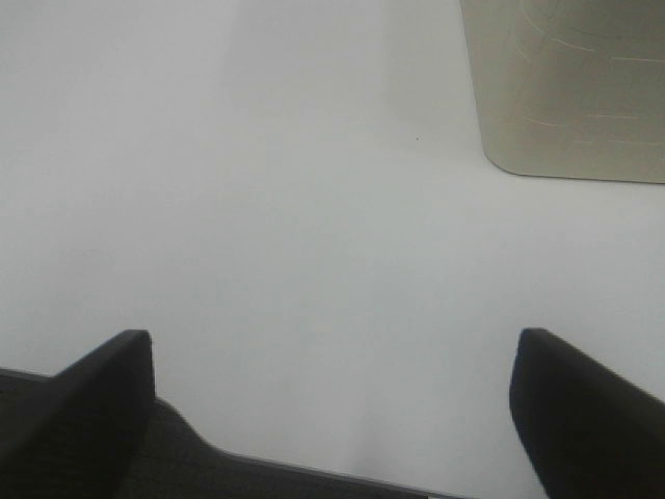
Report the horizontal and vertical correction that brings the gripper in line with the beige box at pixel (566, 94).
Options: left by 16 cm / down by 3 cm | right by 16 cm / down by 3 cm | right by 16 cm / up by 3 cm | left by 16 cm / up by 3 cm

right by 16 cm / up by 3 cm

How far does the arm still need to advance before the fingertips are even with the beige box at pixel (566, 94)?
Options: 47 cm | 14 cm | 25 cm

25 cm

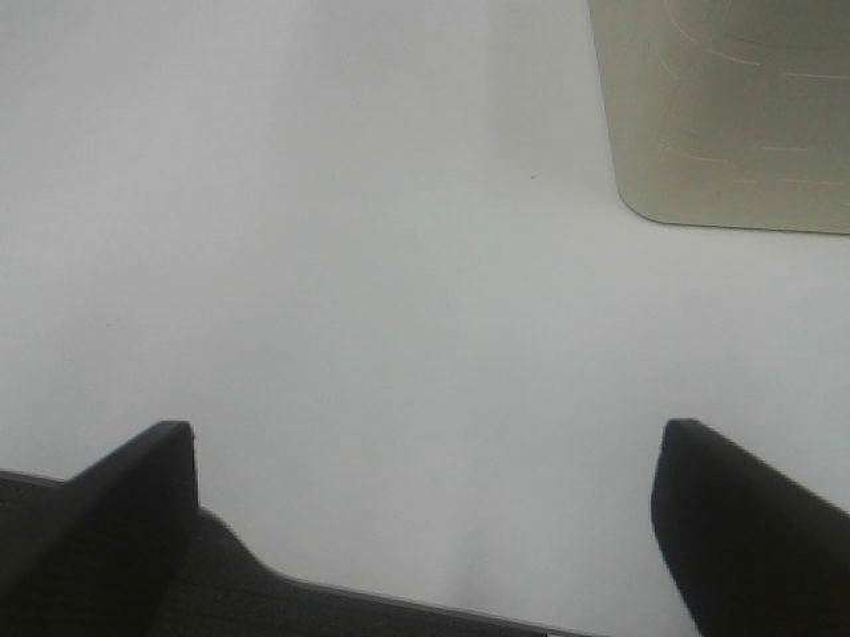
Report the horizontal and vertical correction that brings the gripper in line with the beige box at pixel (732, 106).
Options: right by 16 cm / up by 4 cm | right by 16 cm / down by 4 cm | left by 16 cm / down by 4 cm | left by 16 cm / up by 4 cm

right by 16 cm / up by 4 cm

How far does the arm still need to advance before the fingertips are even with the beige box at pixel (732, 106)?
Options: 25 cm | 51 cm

25 cm

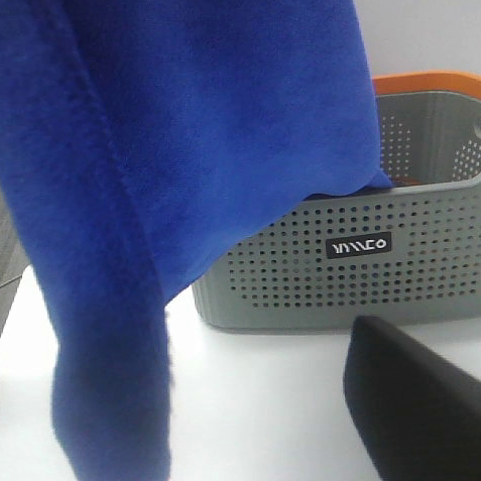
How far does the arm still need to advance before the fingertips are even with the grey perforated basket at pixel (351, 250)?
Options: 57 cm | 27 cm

27 cm

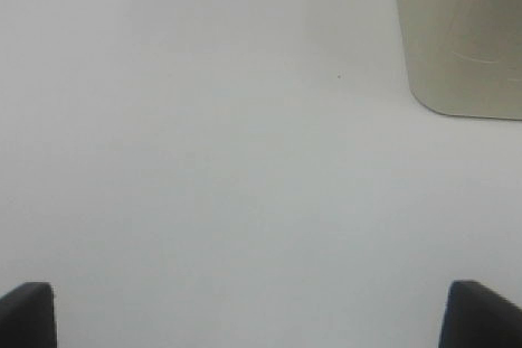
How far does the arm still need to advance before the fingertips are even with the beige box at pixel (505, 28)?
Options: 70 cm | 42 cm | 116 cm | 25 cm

25 cm

